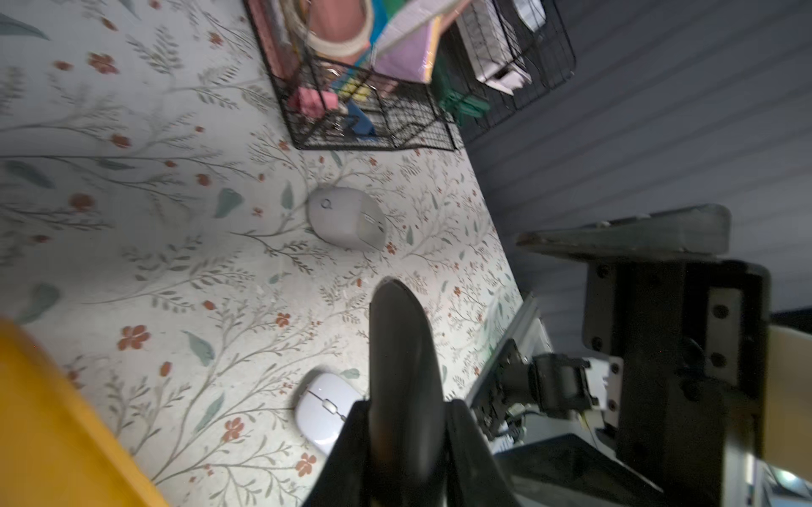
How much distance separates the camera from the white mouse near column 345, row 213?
12.6 inches

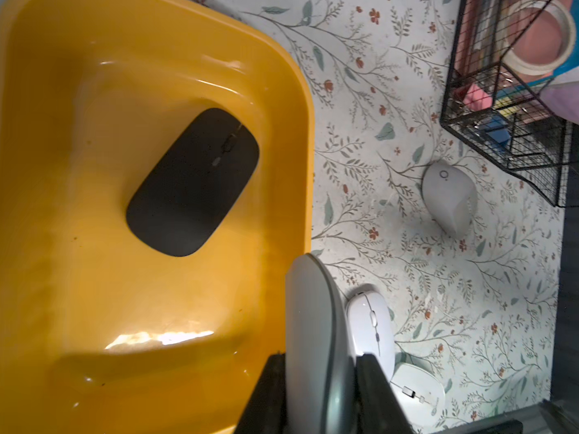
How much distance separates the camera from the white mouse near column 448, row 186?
13.7 inches

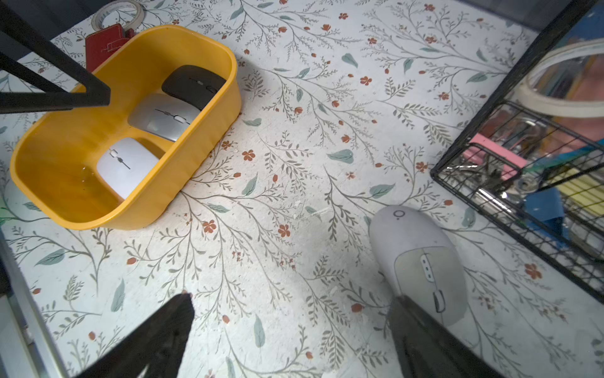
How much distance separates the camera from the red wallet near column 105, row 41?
13.7 inches

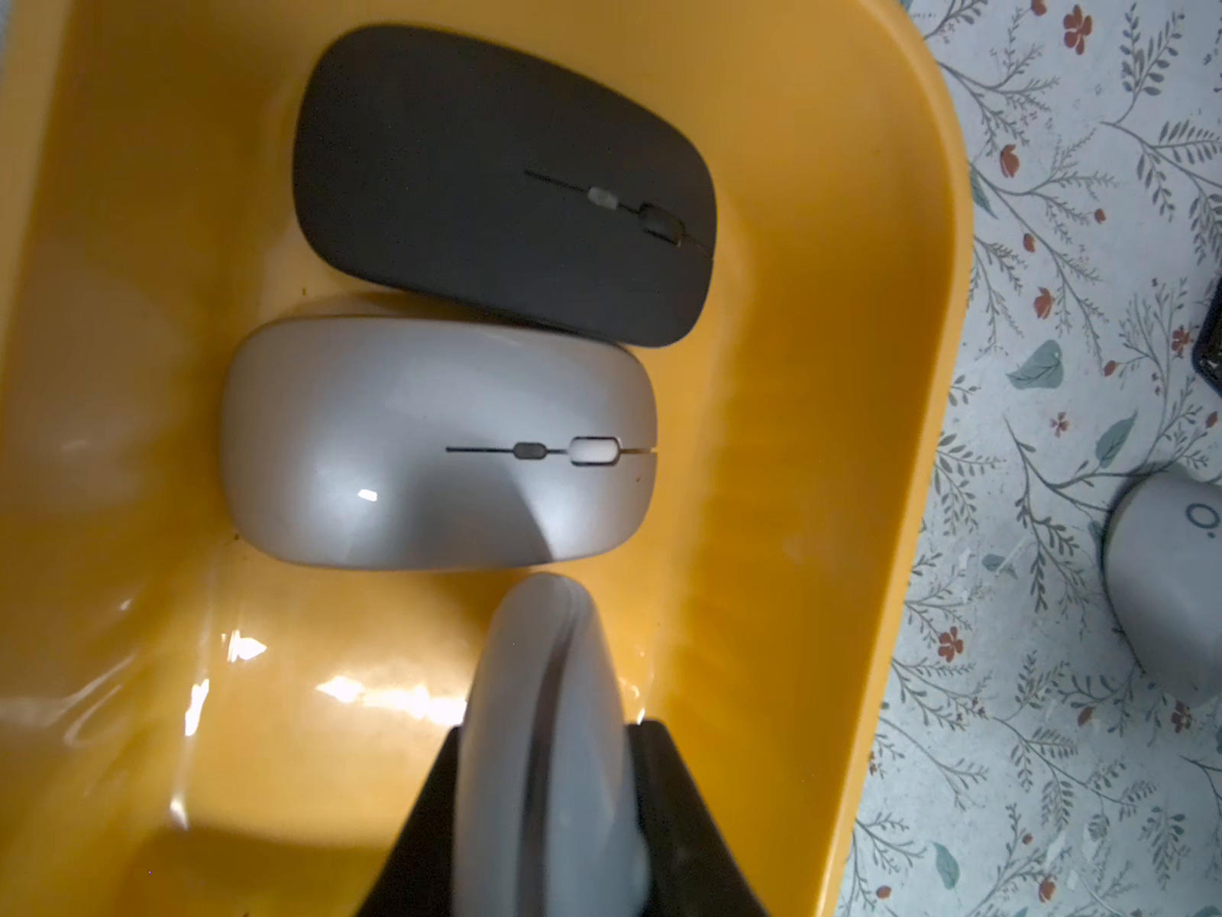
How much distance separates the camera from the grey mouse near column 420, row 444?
4.6 inches

